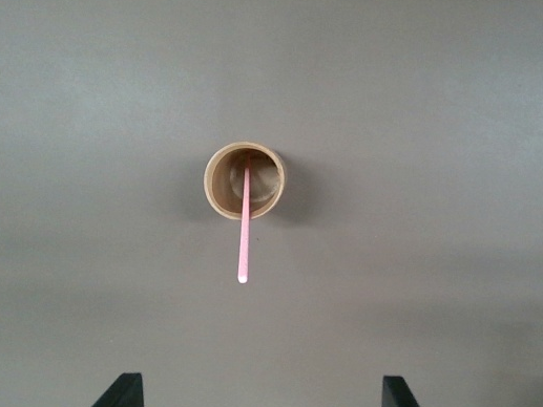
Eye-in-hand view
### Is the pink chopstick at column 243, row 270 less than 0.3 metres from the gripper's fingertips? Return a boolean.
True

